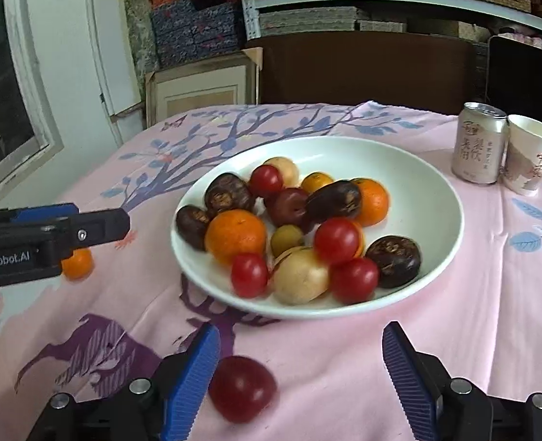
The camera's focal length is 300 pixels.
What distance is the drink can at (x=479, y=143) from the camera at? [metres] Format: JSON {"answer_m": 0.268}
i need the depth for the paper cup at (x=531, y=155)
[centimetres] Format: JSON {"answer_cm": 23.2}
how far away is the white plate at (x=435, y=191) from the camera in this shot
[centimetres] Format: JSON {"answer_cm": 25.1}
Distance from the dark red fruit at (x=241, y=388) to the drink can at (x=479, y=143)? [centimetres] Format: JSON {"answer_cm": 33.2}
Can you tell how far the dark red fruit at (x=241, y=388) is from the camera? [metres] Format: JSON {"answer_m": 0.141}
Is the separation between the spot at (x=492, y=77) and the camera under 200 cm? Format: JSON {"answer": true}
